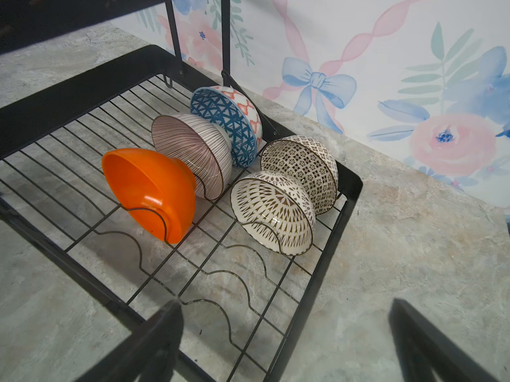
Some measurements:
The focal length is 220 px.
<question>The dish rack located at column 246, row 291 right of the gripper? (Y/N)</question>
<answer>N.</answer>
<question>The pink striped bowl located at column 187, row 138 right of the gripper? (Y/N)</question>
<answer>N.</answer>
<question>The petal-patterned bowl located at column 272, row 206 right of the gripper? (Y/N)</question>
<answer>N.</answer>
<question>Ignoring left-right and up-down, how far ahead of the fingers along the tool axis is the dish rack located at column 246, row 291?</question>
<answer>About 13.3 centimeters along the axis.</answer>
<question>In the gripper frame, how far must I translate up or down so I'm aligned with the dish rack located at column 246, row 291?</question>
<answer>The up/down move of the end effector in its own frame that lines it up with the dish rack located at column 246, row 291 is 15.0 centimeters down.</answer>
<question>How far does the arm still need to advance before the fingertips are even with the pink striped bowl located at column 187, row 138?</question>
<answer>24.4 centimeters.</answer>
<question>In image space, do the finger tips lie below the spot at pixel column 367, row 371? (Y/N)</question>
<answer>N.</answer>
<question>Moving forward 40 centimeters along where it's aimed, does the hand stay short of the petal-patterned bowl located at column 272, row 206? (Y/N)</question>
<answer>N.</answer>
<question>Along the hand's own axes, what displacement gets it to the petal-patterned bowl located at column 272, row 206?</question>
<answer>It's 1.8 centimeters to the left, 7.7 centimeters down and 20.6 centimeters forward in the gripper's frame.</answer>
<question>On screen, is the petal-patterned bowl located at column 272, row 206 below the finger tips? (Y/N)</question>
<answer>N.</answer>
